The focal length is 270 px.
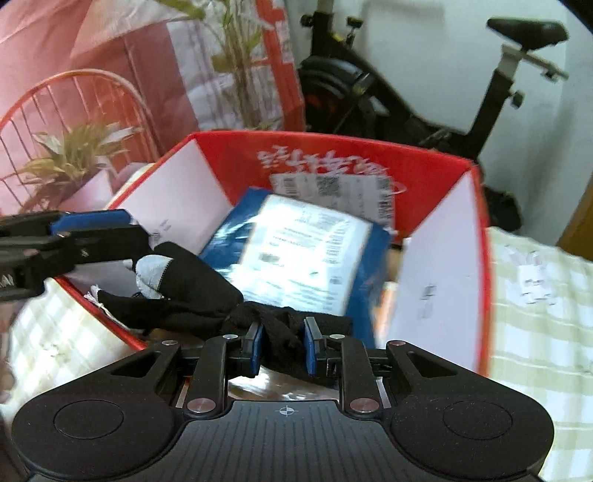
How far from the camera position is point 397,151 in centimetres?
21.3

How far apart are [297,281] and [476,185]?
0.532 ft

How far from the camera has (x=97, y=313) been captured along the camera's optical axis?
0.145m

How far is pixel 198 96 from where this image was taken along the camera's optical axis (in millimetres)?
581

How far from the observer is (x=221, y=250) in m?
0.230

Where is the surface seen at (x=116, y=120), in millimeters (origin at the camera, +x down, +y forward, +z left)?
(-295, 456, 355)

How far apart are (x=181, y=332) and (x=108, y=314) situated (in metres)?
0.051

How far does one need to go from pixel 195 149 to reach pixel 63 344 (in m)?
0.324

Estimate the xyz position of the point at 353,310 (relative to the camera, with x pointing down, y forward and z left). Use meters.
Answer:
(0.037, 0.191, -0.050)

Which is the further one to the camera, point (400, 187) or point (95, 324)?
point (95, 324)

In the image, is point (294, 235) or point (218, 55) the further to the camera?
point (218, 55)

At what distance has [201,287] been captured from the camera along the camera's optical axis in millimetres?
180

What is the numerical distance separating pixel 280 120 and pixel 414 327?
808mm

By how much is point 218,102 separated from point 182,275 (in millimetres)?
623

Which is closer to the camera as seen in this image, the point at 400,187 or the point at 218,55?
the point at 400,187

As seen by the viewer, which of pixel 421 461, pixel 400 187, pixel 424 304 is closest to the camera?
pixel 421 461

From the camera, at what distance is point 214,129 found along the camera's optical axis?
666 mm

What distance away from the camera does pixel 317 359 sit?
0.091m

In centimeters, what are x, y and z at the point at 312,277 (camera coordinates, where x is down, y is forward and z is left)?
(1.4, 21.0, -2.2)

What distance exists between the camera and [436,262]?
191mm

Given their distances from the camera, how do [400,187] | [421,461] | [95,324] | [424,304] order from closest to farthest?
[421,461]
[424,304]
[400,187]
[95,324]

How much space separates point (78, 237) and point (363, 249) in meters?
0.192

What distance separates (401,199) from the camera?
246mm
